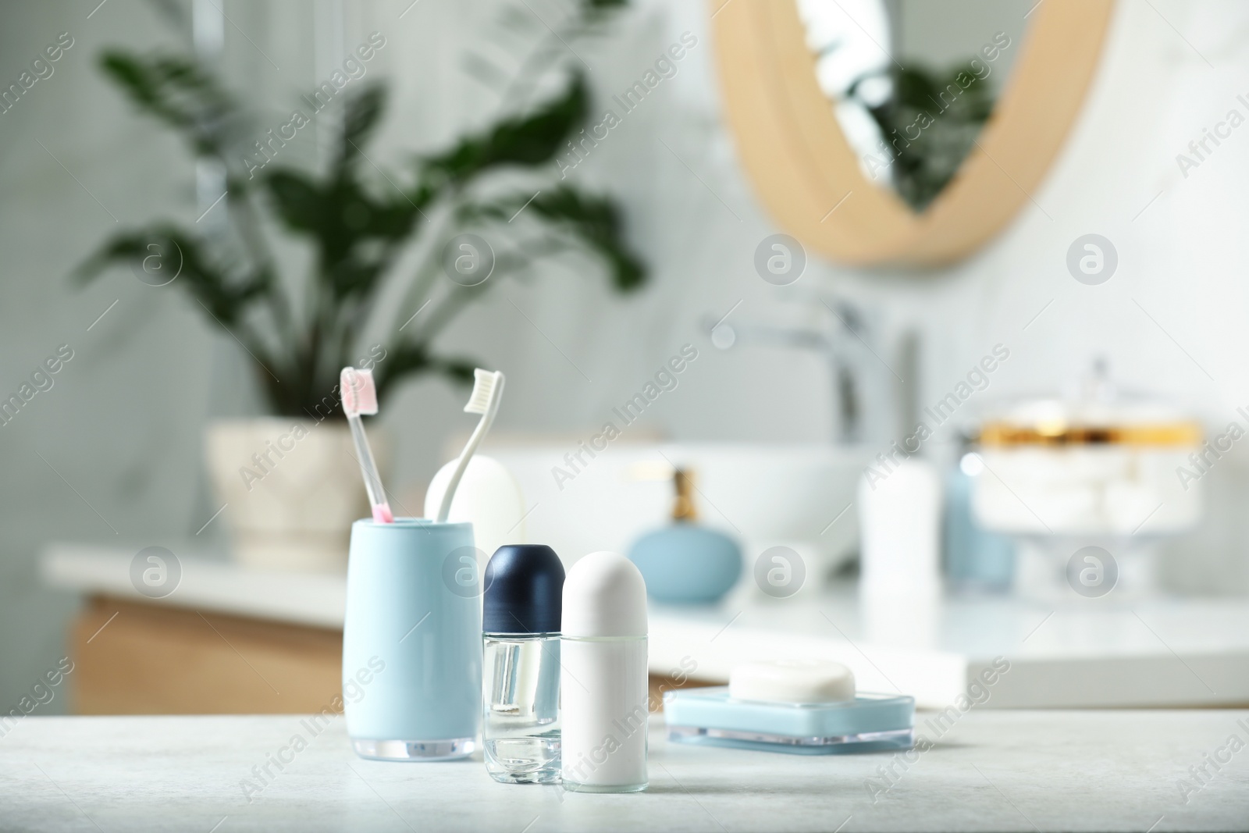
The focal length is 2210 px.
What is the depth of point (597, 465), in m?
1.749
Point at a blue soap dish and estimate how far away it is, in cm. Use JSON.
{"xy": [791, 724], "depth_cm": 102.3}
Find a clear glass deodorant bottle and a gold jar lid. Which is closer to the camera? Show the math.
Clear glass deodorant bottle: at (522, 664), depth ≈ 96.9 cm
Gold jar lid: at (1092, 435), depth ≈ 151.5 cm
Compare the depths: 96.9 < 151.5
Closer: clear glass deodorant bottle
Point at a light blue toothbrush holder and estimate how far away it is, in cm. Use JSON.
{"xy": [412, 641], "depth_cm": 100.1}
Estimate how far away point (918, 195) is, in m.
1.866
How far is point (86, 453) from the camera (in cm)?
286.0
